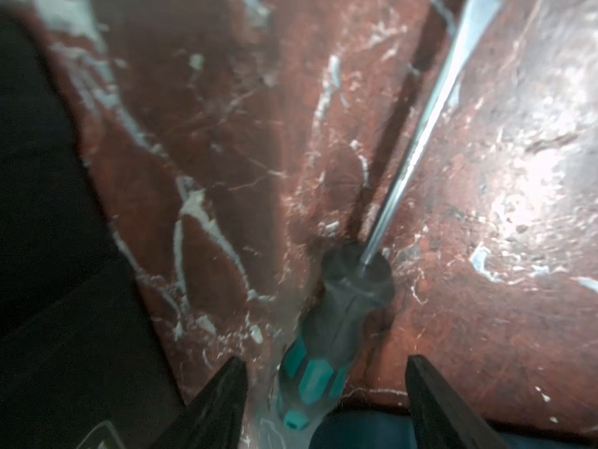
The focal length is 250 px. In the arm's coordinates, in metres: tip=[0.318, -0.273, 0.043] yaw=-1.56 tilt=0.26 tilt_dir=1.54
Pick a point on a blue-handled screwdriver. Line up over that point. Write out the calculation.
Blue-handled screwdriver: pixel (317, 360)
Going straight down, the gripper lands at: (325, 365)
Gap right in the image: about -0.003 m
Gap up in the image: about 0.001 m
Image right, in the arm's axes = (cos(yaw), sin(yaw)) = (cos(-1.56), sin(-1.56)) = (0.011, -1.000)
Image up, in the arm's axes = (-sin(yaw), cos(yaw)) = (1.000, 0.011)
Move = gap right * image right + gap up * image up = -0.003 * (0.011, -1.000) + 0.001 * (1.000, 0.011) = (0.001, 0.003) m
New position = tip + move = (0.318, -0.273) + (0.001, 0.003) = (0.319, -0.270) m
Length of the move = sqrt(0.001^2 + 0.003^2) = 0.003 m
Lined up before the move (within 0.02 m)? 0.003 < 0.02, so yes
